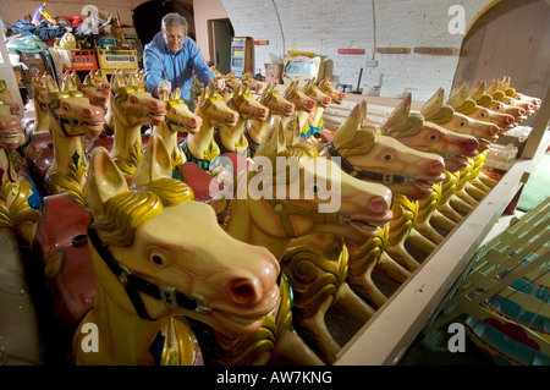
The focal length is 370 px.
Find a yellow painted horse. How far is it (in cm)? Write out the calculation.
Location: (164, 267)
Edge pixels: (105, 149), (201, 362)
Apparent size = √((201 - 105)² + (362 - 149)²) = 234 px
True size ≈ 55.2 cm
Distance from the camera = focal length · true size / apparent size = 370 · 55.2 / 234 = 87.3 cm
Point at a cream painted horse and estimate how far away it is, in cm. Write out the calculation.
Location: (291, 225)
Edge pixels: (262, 362), (315, 149)
Apparent size = √((315 - 262)² + (362 - 149)²) = 219 px
True size ≈ 74.0 cm
Distance from the camera = focal length · true size / apparent size = 370 · 74.0 / 219 = 125.0 cm
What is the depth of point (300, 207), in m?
1.231
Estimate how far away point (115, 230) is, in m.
0.877
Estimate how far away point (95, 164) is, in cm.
87.8
